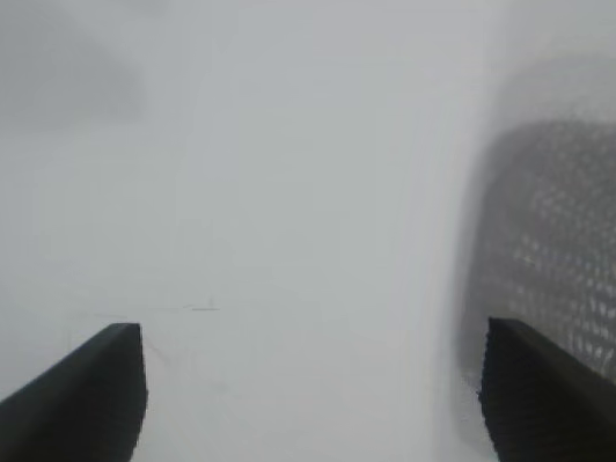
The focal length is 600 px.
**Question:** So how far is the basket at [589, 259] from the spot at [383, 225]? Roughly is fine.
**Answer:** 0.10 m.

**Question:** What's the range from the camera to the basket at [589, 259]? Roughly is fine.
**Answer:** 0.30 m.

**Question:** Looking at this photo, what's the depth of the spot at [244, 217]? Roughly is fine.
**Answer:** 0.29 m.

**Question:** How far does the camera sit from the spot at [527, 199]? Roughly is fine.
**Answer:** 0.29 m.

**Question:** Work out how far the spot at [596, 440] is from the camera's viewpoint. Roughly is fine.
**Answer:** 0.08 m.

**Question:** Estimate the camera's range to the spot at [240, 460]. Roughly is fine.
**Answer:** 0.32 m.

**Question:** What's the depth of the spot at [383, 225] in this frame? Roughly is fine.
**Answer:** 0.29 m.

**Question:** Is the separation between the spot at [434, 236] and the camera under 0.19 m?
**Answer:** No.

